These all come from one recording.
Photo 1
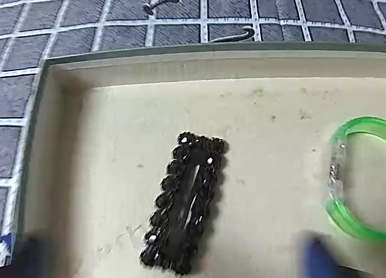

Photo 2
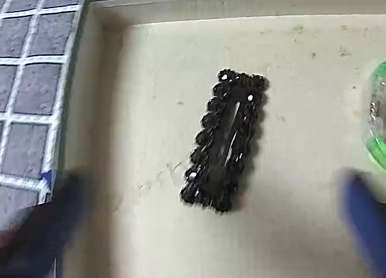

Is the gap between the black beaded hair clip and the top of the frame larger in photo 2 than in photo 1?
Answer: No
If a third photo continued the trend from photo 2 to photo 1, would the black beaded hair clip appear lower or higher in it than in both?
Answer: Lower
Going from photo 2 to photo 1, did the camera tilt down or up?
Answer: Up
